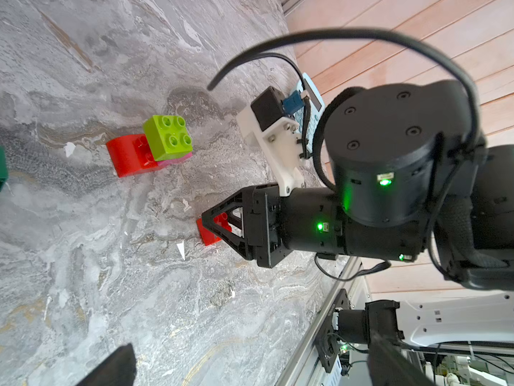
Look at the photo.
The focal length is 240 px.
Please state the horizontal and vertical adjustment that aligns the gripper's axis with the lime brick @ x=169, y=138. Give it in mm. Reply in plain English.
The in-plane displacement from the gripper axis to the lime brick @ x=169, y=138 amounts to 71mm left and 49mm up.
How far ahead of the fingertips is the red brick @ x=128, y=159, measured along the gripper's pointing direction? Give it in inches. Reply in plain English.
The axial distance from the jaws to the red brick @ x=128, y=159 is 6in.
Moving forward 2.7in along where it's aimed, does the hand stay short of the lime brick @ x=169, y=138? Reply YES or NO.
YES.
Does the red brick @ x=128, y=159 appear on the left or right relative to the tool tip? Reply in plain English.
With respect to the fingers, the red brick @ x=128, y=159 is located on the left.
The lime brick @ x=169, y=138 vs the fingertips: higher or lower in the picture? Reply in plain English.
In the picture, the lime brick @ x=169, y=138 appears higher than the fingertips.
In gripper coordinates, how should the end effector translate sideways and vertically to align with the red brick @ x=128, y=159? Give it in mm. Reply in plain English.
In the gripper's own frame, pointing the fingers straight at the red brick @ x=128, y=159 calls for a shift of 113mm left and 31mm up.
